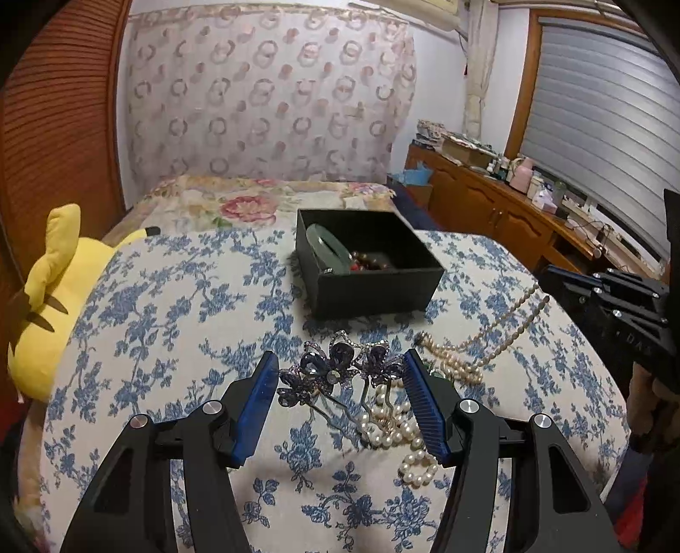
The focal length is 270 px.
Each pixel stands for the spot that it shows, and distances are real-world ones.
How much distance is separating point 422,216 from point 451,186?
693 millimetres

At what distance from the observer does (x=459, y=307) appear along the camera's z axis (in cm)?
29.8

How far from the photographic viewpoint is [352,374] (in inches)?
4.67

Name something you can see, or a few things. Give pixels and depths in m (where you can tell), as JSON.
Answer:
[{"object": "yellow plush toy", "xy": [45, 306]}, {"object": "purple flower hair comb", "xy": [337, 375], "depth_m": 0.118}, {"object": "blue-flowered tablecloth", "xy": [178, 306], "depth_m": 0.232}, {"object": "open black box", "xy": [372, 293], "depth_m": 0.242}, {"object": "multi-strand pearl necklace", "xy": [510, 341]}]

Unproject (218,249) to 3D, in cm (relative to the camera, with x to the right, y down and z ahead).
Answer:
(-15.7, -3.6, 31.7)

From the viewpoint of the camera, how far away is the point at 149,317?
21.2cm

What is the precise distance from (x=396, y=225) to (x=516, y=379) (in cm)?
23.5

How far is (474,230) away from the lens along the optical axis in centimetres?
155.1

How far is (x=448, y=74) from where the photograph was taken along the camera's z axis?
1727 millimetres

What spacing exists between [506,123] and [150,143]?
2778mm

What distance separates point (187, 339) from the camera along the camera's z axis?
0.671 feet

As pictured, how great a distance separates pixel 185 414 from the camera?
0.151 metres

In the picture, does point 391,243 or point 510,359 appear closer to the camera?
point 510,359

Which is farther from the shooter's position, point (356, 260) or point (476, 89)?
point (476, 89)

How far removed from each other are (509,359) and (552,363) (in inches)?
3.14

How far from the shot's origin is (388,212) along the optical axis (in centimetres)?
33.9

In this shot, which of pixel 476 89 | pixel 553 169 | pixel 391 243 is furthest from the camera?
pixel 476 89

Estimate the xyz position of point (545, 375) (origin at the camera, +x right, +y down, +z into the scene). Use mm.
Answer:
(239, 111, 222)
